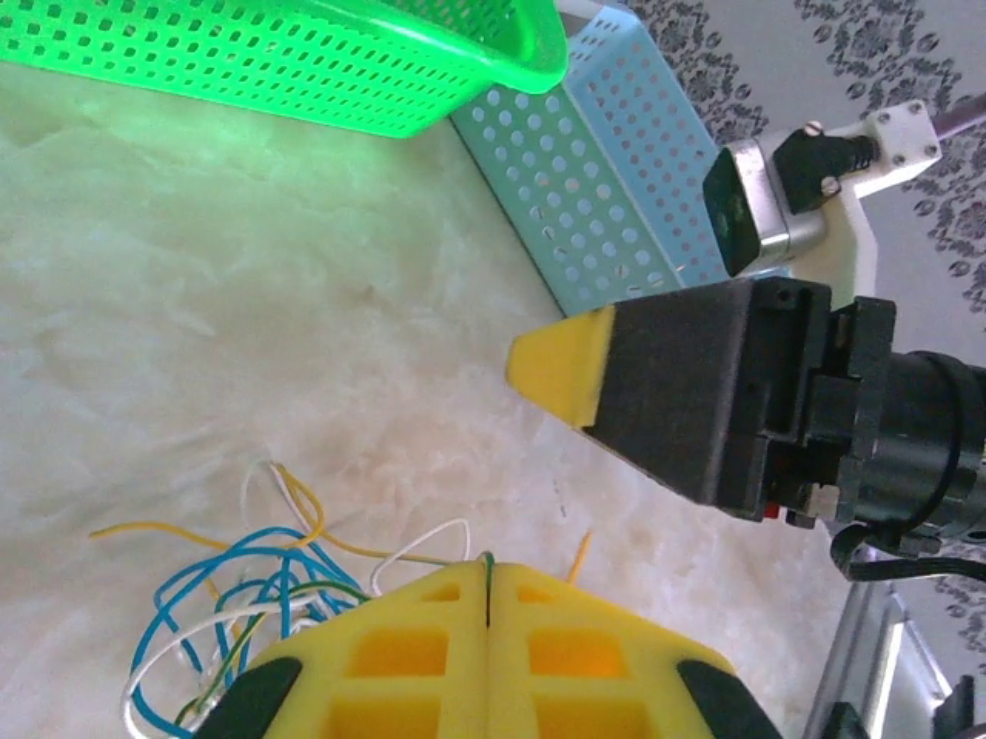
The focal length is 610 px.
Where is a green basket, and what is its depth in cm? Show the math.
Position in the image: (385, 68)
Edge pixels: (45, 68), (564, 68)
Size in pixels = 564 - 45 = 519 px
Actual size ≈ 22.7 cm
Distance = focal length · actual size / size in pixels = 610 · 22.7 / 519 = 26.7 cm
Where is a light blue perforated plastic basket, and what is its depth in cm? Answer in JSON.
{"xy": [593, 165], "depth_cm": 34.7}
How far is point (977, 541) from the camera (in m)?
0.175
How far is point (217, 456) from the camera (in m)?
0.217
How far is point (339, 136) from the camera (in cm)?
32.5
